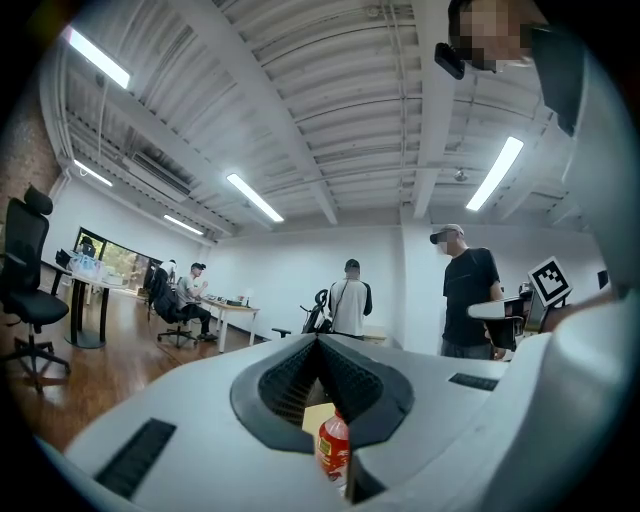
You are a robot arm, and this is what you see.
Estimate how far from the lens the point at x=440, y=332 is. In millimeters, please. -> 1639
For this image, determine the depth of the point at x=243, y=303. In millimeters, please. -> 2582
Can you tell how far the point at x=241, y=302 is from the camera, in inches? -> 93.7
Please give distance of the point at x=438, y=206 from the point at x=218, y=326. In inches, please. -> 191.5
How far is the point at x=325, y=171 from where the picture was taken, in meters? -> 2.003
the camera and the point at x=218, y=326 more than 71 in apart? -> Yes
